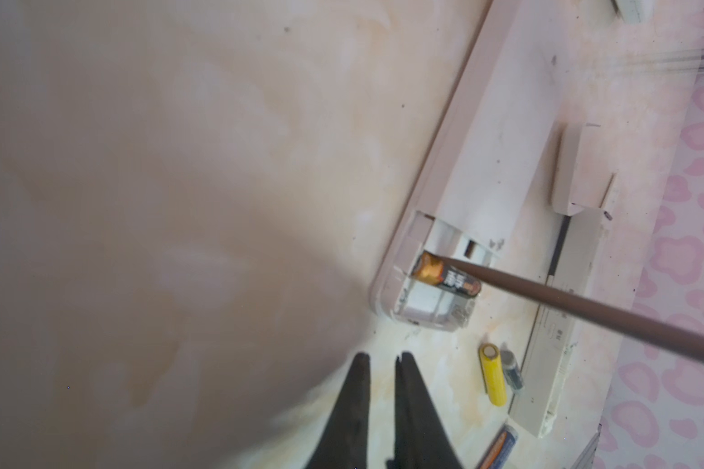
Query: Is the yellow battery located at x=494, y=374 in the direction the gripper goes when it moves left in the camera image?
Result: no
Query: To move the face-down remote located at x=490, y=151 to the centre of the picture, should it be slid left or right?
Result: left
